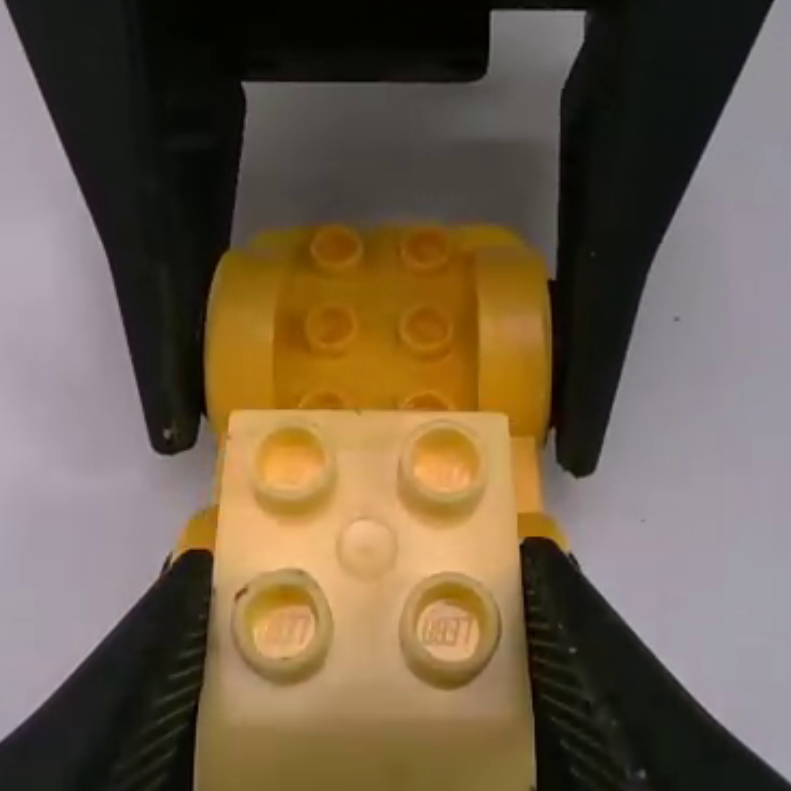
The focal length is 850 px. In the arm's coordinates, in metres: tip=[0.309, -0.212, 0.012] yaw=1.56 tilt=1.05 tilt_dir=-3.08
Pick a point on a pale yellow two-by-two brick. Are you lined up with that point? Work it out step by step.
Pale yellow two-by-two brick: at (367, 623)
Going straight down, the gripper lands at: (367, 591)
Offset right in the image ≈ 0.001 m
Offset up in the image ≈ -0.006 m
Image right, in the arm's axes = (cos(yaw), sin(yaw)) = (cos(1.56), sin(1.56)) = (0.011, 1.000)
Image up, in the arm's axes = (-sin(yaw), cos(yaw)) = (-1.000, 0.011)
Move = offset right * image right + offset up * image up = 0.001 * (0.011, 1.000) + (-0.006) * (-1.000, 0.011) = (0.006, 0.001) m
Target = tip + move = (0.309, -0.212) + (0.006, 0.001) = (0.315, -0.211) m
Distance to move = sqrt(0.006^2 + 0.001^2) = 0.006 m
Lined up (within 0.02 m)? 0.006 < 0.02, so yes
